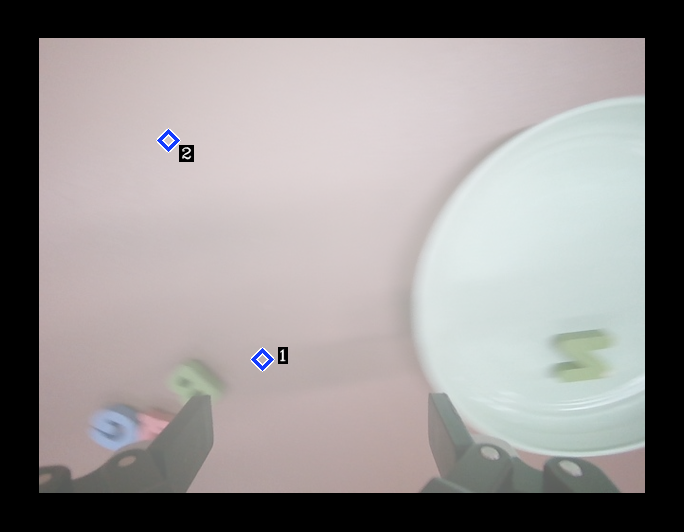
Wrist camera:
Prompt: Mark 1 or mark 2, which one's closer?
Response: mark 2

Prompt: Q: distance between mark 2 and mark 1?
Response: 14.1 centimetres

